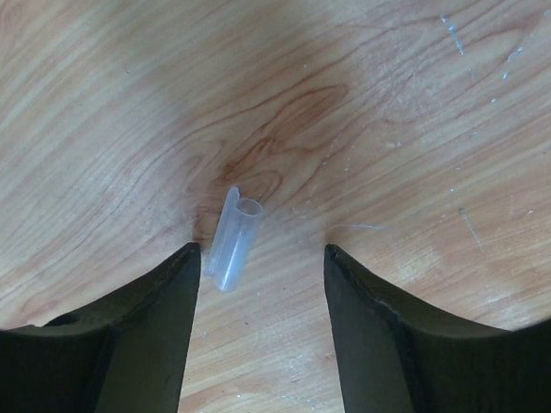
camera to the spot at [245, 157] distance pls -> About 5.1 in from the camera.
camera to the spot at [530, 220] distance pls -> About 5.6 in from the camera.
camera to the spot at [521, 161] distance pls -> About 5.1 in from the camera.
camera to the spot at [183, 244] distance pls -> About 6.0 in from the camera.
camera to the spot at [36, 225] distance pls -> About 5.8 in from the camera.
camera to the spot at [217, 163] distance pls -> About 5.2 in from the camera.
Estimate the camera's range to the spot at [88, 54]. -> Roughly 4.4 in from the viewpoint.
